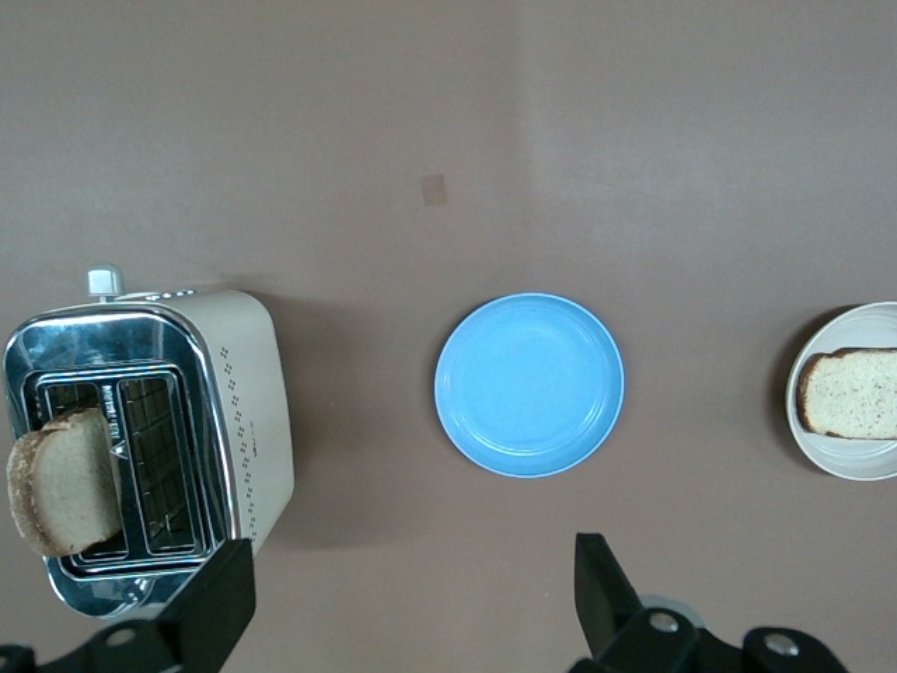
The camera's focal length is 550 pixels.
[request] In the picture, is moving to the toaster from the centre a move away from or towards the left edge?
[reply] Towards.
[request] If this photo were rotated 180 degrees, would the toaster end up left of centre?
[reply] No.
